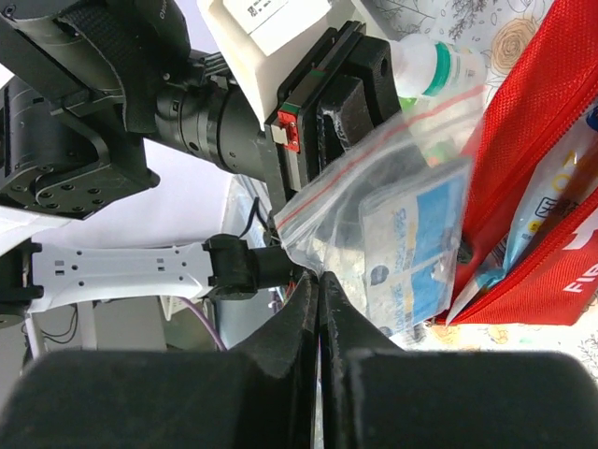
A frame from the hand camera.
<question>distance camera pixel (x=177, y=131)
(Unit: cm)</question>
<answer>21.5</answer>
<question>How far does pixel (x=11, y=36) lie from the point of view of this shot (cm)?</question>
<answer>16.1</answer>
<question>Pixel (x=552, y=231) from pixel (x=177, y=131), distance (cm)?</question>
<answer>19.0</answer>
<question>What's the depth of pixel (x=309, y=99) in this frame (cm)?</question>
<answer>15.4</answer>
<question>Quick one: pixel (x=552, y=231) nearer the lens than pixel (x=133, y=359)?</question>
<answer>Nope.</answer>
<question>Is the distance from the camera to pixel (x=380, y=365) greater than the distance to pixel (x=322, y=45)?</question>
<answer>Nope.</answer>
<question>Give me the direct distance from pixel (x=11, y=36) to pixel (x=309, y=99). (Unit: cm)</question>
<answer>11.7</answer>
